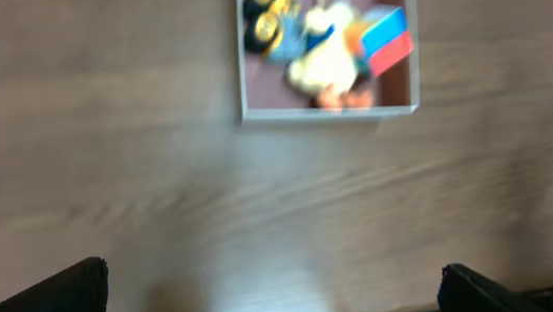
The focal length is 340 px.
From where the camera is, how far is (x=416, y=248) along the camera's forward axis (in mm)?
474

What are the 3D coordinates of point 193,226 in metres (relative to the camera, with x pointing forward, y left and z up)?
(0.433, 0.105, -0.089)

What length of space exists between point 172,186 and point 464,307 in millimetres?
388

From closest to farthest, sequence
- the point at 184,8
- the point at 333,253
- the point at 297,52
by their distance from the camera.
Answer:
the point at 297,52 → the point at 184,8 → the point at 333,253

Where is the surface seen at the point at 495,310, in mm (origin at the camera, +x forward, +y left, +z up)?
(72, -47, -33)

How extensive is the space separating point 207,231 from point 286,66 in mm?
236

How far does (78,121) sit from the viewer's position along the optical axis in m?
0.41

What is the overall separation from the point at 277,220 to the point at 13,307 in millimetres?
390

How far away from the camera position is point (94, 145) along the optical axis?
16.37 inches

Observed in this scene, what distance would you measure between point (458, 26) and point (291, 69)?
0.26 meters

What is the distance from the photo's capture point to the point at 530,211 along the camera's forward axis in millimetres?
499

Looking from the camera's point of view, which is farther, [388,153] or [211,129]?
[388,153]

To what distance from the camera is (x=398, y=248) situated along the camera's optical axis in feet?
1.54

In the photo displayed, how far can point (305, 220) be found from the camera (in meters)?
0.45

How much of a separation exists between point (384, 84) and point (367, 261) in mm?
237

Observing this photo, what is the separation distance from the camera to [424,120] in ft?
1.56

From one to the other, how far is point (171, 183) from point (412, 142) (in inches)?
12.96

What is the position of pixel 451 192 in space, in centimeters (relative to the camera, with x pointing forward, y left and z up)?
(48.2, -24.9, -5.2)

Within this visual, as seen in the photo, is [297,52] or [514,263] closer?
[297,52]

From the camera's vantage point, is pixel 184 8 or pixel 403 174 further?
pixel 403 174

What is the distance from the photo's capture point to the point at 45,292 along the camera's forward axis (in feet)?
0.23

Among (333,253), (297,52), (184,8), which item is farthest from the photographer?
(333,253)

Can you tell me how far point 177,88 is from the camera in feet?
1.41
